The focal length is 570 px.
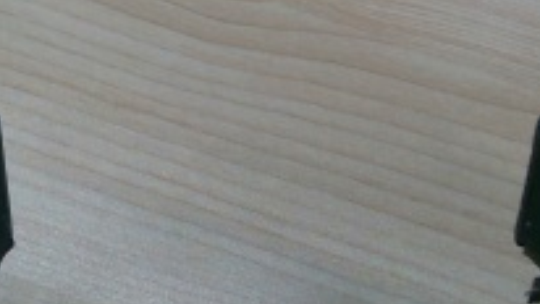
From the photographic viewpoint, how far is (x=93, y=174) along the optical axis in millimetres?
142

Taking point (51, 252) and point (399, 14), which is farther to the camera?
point (399, 14)

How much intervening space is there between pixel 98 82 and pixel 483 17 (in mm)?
127

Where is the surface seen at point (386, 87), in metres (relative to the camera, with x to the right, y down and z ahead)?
(0.034, -0.019, 0.172)

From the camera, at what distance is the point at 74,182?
5.53 inches

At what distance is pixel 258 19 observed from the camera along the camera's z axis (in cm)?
17.6

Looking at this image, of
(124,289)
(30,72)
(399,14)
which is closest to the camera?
(124,289)

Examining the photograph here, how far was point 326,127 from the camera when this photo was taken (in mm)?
162

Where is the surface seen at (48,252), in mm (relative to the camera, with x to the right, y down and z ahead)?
(-52, 24, 132)

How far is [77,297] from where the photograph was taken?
129 mm

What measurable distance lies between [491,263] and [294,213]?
51mm

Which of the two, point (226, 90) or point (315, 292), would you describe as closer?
point (315, 292)

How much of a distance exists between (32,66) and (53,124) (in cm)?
2.0

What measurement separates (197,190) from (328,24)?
70 mm

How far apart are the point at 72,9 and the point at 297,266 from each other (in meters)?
0.099

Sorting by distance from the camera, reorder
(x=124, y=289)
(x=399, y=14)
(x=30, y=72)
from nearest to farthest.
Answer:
(x=124, y=289) < (x=30, y=72) < (x=399, y=14)

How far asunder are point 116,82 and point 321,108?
58 mm

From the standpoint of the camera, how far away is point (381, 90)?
0.172 metres

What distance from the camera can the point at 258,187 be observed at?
150 millimetres

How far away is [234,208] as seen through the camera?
0.146m

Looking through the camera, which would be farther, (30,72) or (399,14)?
(399,14)

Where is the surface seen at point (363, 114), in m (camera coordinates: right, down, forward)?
(0.026, -0.011, 0.166)

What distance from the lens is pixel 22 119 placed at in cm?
14.5
